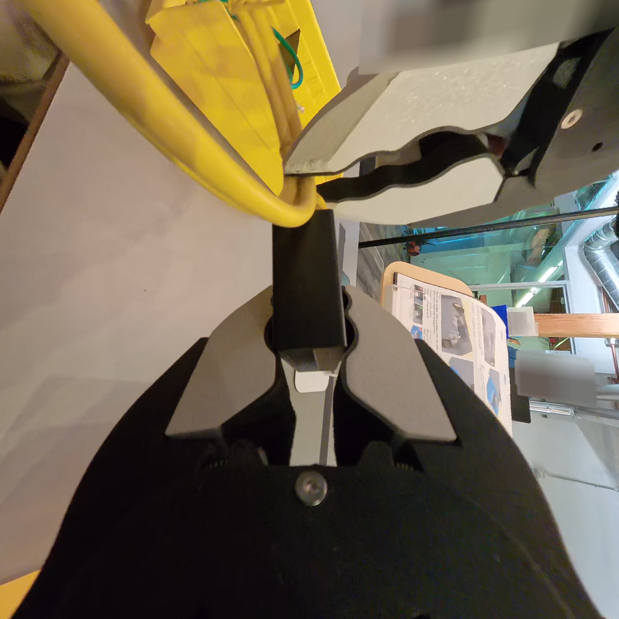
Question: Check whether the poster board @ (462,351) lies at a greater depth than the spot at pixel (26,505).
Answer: Yep

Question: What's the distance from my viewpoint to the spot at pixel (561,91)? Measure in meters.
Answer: 0.09 m

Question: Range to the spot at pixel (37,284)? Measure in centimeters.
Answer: 18 cm

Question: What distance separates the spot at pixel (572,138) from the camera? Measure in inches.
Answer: 4 in

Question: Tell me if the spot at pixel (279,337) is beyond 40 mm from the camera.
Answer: Yep

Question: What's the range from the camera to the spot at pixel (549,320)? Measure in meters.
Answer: 2.32 m

